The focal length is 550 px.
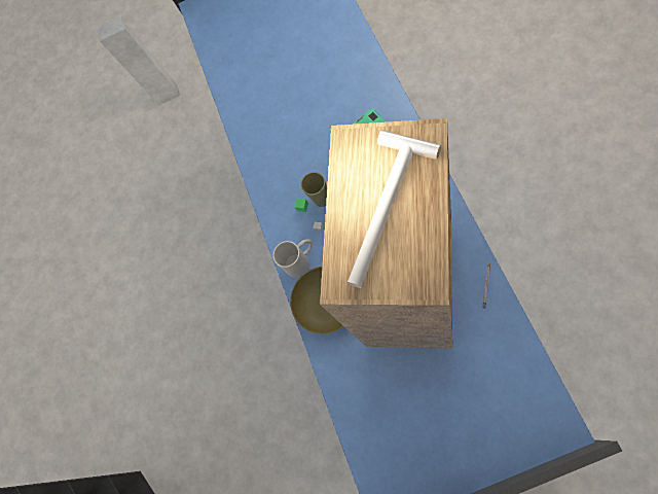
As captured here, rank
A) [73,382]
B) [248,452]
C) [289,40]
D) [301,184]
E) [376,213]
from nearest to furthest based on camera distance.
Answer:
[376,213]
[301,184]
[289,40]
[248,452]
[73,382]

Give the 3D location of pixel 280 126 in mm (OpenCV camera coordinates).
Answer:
(-148, -367, 1672)

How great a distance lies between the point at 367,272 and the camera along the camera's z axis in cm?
94.0

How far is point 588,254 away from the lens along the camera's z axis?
7.298 ft

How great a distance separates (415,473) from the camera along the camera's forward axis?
1286 millimetres

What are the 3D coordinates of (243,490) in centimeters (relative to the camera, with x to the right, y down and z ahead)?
(-34.8, 98.6, 223.8)

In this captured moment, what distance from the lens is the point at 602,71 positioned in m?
2.458

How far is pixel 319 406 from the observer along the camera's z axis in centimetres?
227.5

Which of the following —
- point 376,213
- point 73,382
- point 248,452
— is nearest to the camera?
point 376,213

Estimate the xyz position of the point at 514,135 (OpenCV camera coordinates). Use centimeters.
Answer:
(83.1, -50.0, 245.7)

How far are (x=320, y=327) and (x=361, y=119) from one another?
0.584 meters

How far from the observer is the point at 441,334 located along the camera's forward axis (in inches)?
46.09

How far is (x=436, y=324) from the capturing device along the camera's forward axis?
3.480ft

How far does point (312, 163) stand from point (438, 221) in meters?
0.736

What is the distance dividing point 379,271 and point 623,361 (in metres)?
1.584

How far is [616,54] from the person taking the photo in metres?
2.470

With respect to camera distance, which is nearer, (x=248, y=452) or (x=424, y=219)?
(x=424, y=219)

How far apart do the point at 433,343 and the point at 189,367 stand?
1.484m

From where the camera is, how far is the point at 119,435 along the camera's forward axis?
7.964ft

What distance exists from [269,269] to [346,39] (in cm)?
114.2

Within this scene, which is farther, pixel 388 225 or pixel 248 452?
pixel 248 452

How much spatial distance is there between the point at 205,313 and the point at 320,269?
1.214 metres
